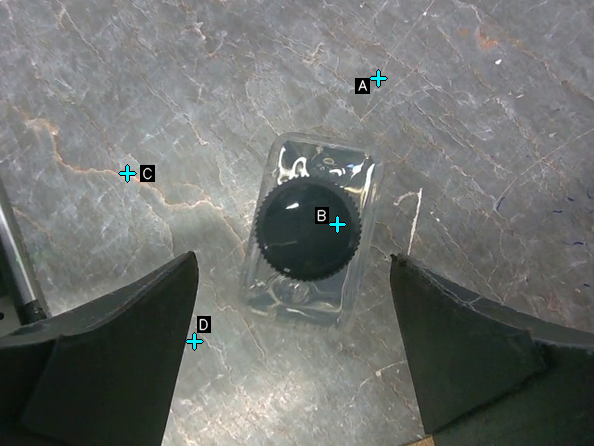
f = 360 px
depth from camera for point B 11.7 cm
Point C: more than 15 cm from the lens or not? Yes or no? Yes
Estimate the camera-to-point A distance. 30.2 cm
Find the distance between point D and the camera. 29.9 cm
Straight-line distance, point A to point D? 26.8 cm
